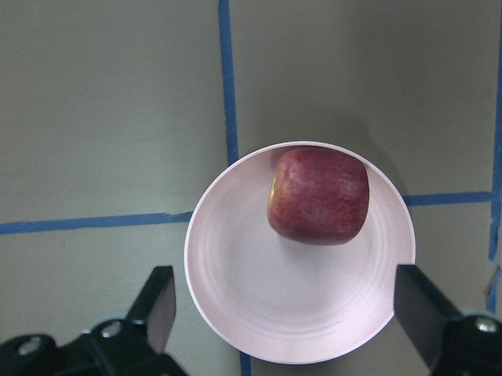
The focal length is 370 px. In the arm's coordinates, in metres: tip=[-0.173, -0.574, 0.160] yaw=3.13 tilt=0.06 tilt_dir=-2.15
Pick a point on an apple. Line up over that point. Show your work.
Apple: pixel (319, 191)
Spot straight below the gripper: (271, 216)
Gap right in the image ~ 0.032 m
Gap up in the image ~ 0.020 m
Image right, in the arm's axes = (cos(yaw), sin(yaw)) = (cos(3.13), sin(3.13)) = (-1.000, 0.012)
Image up, in the arm's axes = (-sin(yaw), cos(yaw)) = (-0.012, -1.000)
Move = gap right * image right + gap up * image up = 0.032 * (-1.000, 0.012) + 0.020 * (-0.012, -1.000) = (-0.032, -0.020) m
Target = tip + move = (-0.173, -0.574) + (-0.032, -0.020) = (-0.205, -0.594) m
Distance to move = sqrt((-0.032)**2 + (-0.020)**2) = 0.038 m
Already lined up (within 0.02 m)? 0.038 >= 0.02, so no
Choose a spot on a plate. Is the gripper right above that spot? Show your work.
Plate: pixel (290, 301)
Spot straight below the gripper: (271, 216)
Gap right in the image ~ 0.020 m
Gap up in the image ~ -0.097 m
Image right, in the arm's axes = (cos(yaw), sin(yaw)) = (cos(3.13), sin(3.13)) = (-1.000, 0.012)
Image up, in the arm's axes = (-sin(yaw), cos(yaw)) = (-0.012, -1.000)
Move = gap right * image right + gap up * image up = 0.020 * (-1.000, 0.012) + (-0.097) * (-0.012, -1.000) = (-0.019, 0.097) m
Target = tip + move = (-0.173, -0.574) + (-0.019, 0.097) = (-0.192, -0.477) m
Distance to move = sqrt((-0.019)**2 + 0.097**2) = 0.099 m
Lined up (within 0.02 m)? 0.099 >= 0.02, so no
